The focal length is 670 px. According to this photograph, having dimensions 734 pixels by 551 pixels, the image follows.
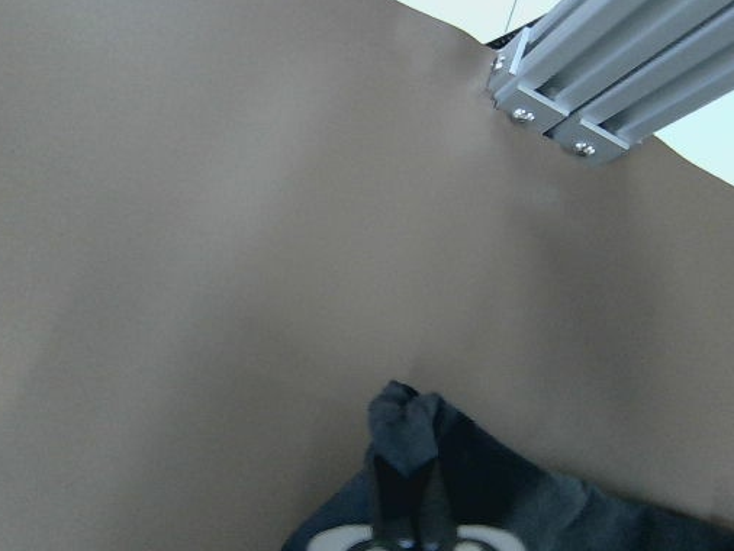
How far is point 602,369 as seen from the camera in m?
0.30

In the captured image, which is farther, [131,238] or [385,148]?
[385,148]

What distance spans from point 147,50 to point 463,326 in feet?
0.56

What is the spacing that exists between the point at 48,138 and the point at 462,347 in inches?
7.07

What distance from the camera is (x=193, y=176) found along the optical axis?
0.26m

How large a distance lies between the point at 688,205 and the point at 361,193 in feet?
0.57

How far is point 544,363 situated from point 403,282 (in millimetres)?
71

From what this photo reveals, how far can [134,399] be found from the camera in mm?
232

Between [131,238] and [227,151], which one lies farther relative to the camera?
[227,151]

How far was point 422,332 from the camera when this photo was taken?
0.28 m

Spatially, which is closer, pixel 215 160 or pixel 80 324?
pixel 80 324

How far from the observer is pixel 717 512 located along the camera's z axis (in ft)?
0.98

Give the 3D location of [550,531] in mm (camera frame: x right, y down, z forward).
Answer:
(63, 88, 237)

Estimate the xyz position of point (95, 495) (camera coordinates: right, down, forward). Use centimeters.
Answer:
(-8.8, 7.1, 21.9)

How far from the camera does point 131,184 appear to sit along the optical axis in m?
0.25

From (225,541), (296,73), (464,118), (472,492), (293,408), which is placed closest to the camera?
(472,492)

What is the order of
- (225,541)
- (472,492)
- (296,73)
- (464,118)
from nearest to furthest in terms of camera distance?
1. (472,492)
2. (225,541)
3. (296,73)
4. (464,118)

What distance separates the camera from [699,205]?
0.34 meters

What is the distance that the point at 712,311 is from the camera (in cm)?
33.1

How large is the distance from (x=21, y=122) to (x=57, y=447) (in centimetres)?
11.7

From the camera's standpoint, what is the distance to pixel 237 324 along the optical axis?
0.25 meters

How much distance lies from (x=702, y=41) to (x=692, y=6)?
17 mm

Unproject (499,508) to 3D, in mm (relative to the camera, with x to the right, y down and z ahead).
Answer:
(42, 75, 220)
